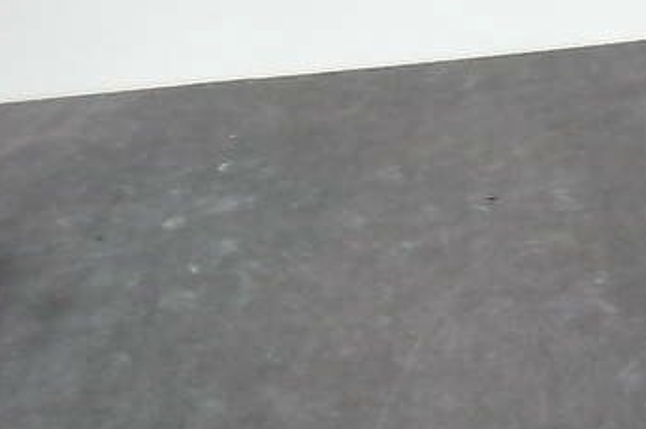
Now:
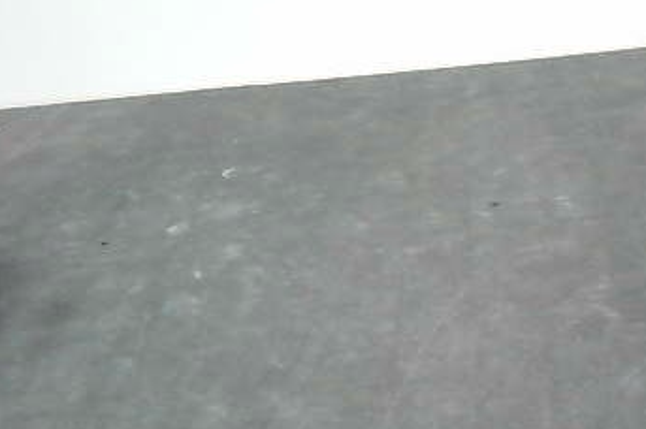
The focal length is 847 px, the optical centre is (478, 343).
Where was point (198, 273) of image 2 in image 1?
[194, 268]
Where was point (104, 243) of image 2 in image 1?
[100, 238]
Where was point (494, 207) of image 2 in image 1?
[491, 201]
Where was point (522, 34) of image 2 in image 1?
[520, 27]
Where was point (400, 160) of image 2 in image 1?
[397, 154]
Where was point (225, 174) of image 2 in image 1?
[221, 168]
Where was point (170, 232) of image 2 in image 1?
[166, 227]
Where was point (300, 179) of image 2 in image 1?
[297, 173]
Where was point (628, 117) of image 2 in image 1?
[625, 110]
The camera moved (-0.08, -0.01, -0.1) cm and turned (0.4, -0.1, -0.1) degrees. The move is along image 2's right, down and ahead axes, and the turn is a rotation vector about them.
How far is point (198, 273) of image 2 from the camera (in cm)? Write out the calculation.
Same point in image 1: (194, 268)
Lens distortion: small
Corrected for the turn = (194, 268) rotated by (-0.4, 0.1, 0.1) degrees = (196, 274)
Shift in x = 196 - 198 = -2 px, too small to triangulate
Depth by eye ~ 44.5 cm
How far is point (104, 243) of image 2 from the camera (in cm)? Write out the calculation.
Same point in image 1: (100, 238)
Lens distortion: small
Corrected for the turn = (100, 238) rotated by (-0.4, 0.1, 0.1) degrees = (102, 243)
Shift in x = 102 - 104 = -2 px, too small to triangulate
Depth by eye ~ 48.3 cm
